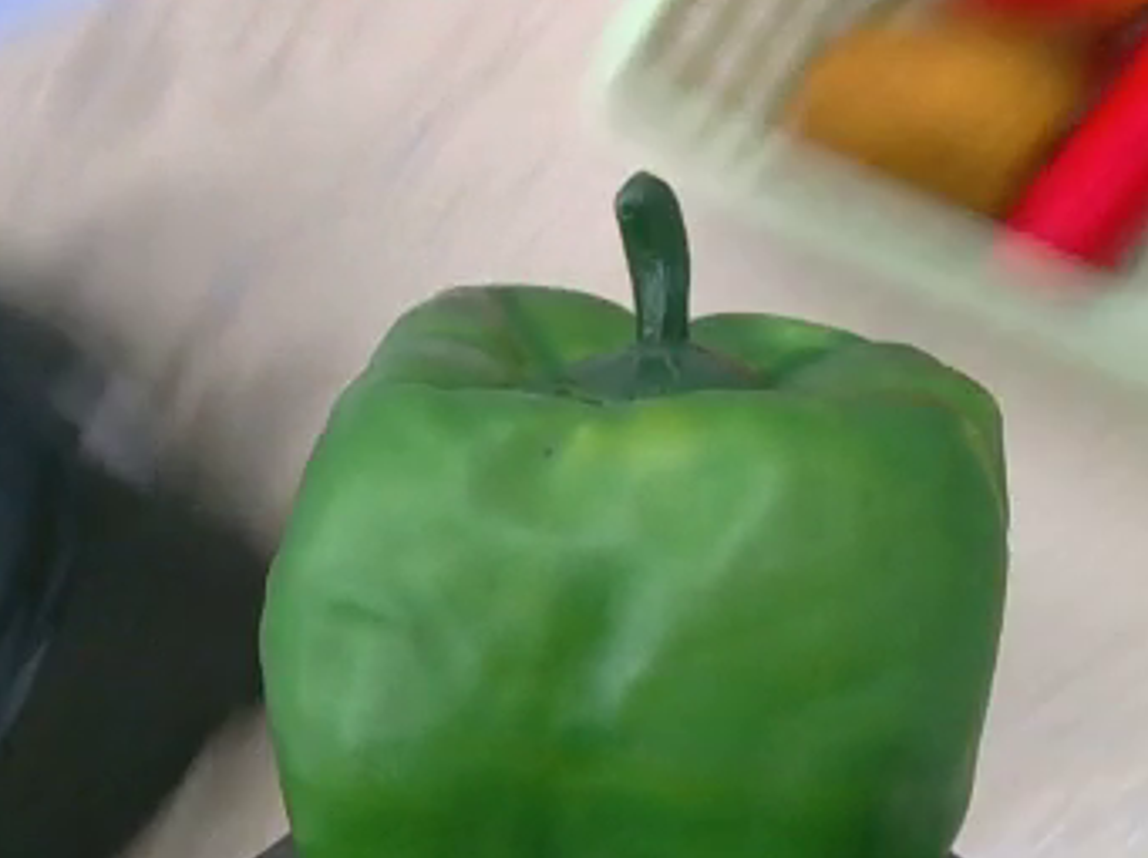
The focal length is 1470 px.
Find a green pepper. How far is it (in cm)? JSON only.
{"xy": [637, 721], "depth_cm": 9.9}
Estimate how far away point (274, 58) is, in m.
0.491
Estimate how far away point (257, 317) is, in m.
0.461
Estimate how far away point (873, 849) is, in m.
0.107
